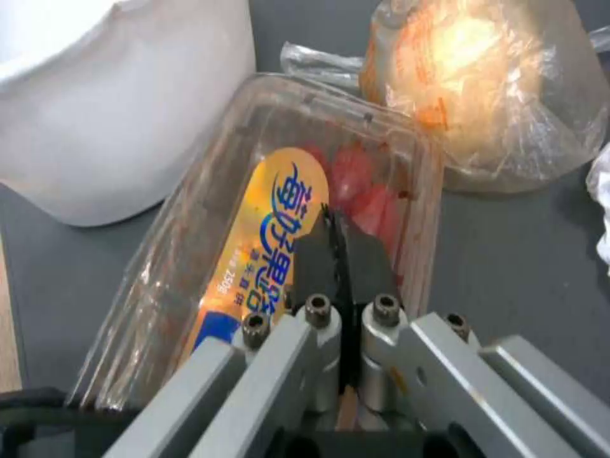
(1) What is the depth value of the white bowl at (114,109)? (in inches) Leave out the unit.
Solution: 5.7
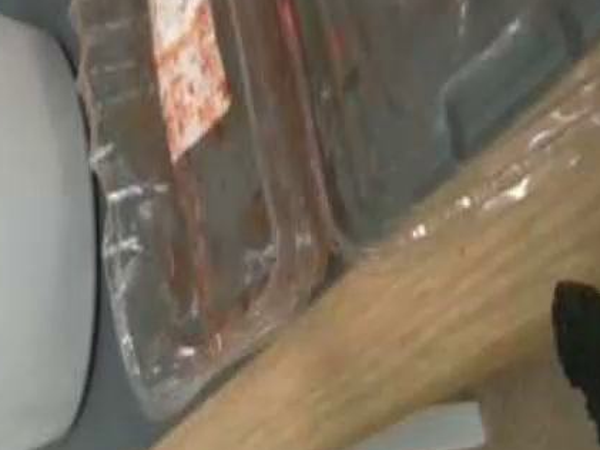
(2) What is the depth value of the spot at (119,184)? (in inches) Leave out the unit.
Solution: 9.5
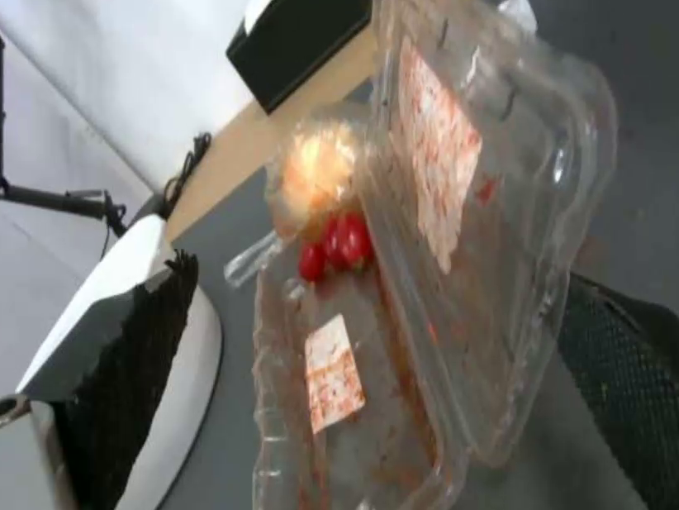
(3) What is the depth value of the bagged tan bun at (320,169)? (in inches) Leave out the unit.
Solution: 11.7
